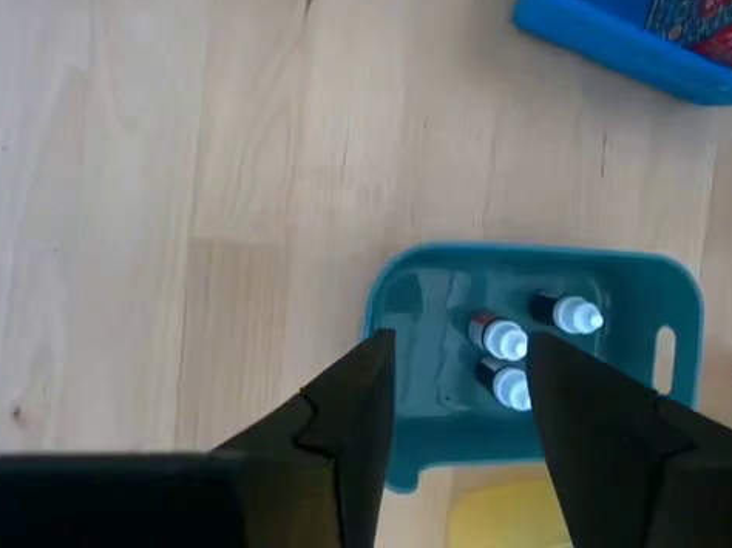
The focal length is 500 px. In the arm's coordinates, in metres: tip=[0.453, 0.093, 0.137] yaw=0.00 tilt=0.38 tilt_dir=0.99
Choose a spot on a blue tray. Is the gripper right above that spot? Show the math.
Blue tray: at (443, 280)
Where the gripper would land: (380, 292)
Gap right in the picture ≈ 0.033 m
Gap up in the picture ≈ 0.005 m
Picture right, in the arm's axes = (cos(yaw), sin(yaw)) = (cos(0.00), sin(0.00)) = (1.000, 0.000)
Picture up, in the arm's axes = (-sin(yaw), cos(yaw)) = (0.000, 1.000)
Move = gap right × picture right + gap up × picture up = 0.033 × (1.000, 0.000) + 0.005 × (0.000, 1.000) = (0.033, 0.005) m
Target = tip + move = (0.453, 0.093) + (0.033, 0.005) = (0.486, 0.098) m
Length of the move = √(0.033² + 0.005²) = 0.033 m
Lined up (within 0.02 m)? 0.033 ≥ 0.02, so no
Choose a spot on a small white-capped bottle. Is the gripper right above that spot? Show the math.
Small white-capped bottle: at (499, 334)
Where the gripper would land: (380, 292)
Gap right in the picture ≈ 0.051 m
Gap up in the picture ≈ -0.017 m
Picture right, in the arm's axes = (cos(yaw), sin(yaw)) = (cos(0.00), sin(0.00)) = (1.000, 0.000)
Picture up, in the arm's axes = (-sin(yaw), cos(yaw)) = (0.000, 1.000)
Move = gap right × picture right + gap up × picture up = 0.051 × (1.000, 0.000) + (-0.017) × (0.000, 1.000) = (0.051, -0.017) m
Target = tip + move = (0.453, 0.093) + (0.051, -0.017) = (0.504, 0.076) m
Length of the move = √(0.051² + (-0.017)²) = 0.054 m
Lined up (within 0.02 m)? 0.054 ≥ 0.02, so no
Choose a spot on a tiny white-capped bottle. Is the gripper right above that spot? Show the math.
Tiny white-capped bottle: at (564, 311)
Where the gripper would land: (380, 292)
Gap right in the picture ≈ 0.084 m
Gap up in the picture ≈ -0.008 m
Picture right, in the arm's axes = (cos(yaw), sin(yaw)) = (cos(0.00), sin(0.00)) = (1.000, 0.000)
Picture up, in the arm's axes = (-sin(yaw), cos(yaw)) = (0.000, 1.000)
Move = gap right × picture right + gap up × picture up = 0.084 × (1.000, 0.000) + (-0.008) × (0.000, 1.000) = (0.084, -0.008) m
Target = tip + move = (0.453, 0.093) + (0.084, -0.008) = (0.537, 0.085) m
Length of the move = √(0.084² + (-0.008)²) = 0.084 m
Lined up (within 0.02 m)? 0.084 ≥ 0.02, so no
